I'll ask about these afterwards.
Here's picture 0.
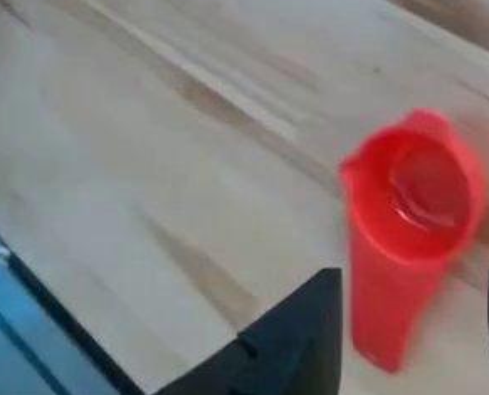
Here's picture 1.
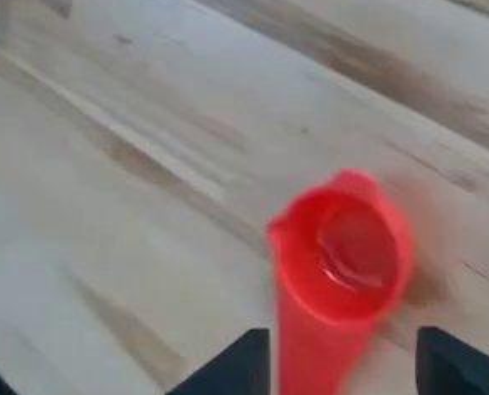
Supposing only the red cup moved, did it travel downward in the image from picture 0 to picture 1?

Yes

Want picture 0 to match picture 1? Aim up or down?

Up

